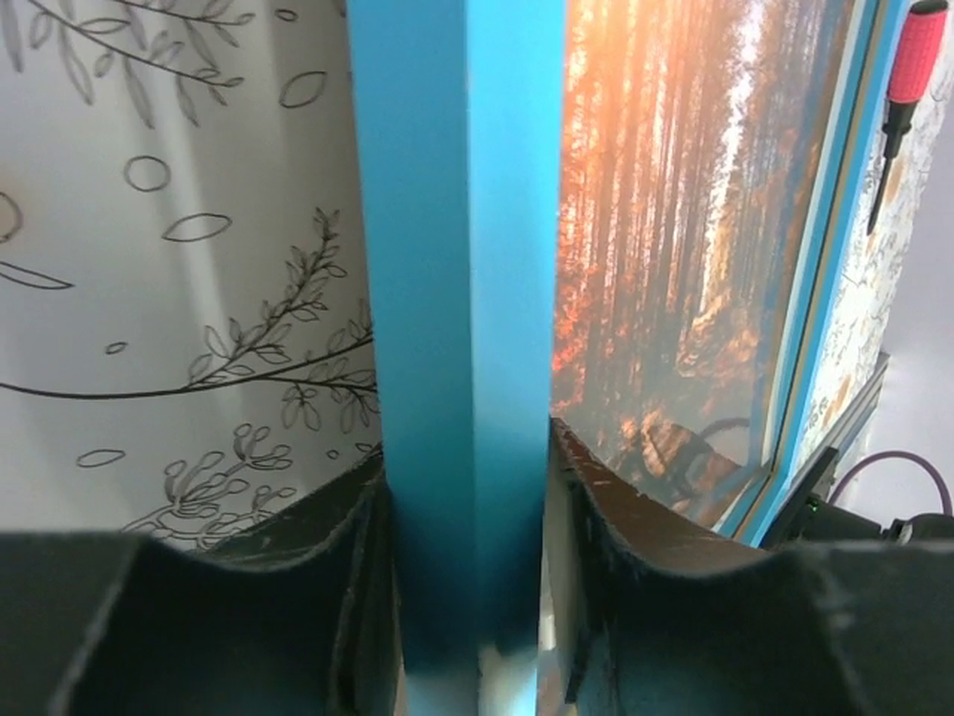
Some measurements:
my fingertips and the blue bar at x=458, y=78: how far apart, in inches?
3.6 inches
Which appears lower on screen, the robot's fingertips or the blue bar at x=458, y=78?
the robot's fingertips
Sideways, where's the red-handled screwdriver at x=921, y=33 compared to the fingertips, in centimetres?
right by 26.2 centimetres
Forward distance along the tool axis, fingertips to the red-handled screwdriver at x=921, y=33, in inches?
11.3 inches
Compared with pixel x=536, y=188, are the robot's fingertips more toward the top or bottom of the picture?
bottom
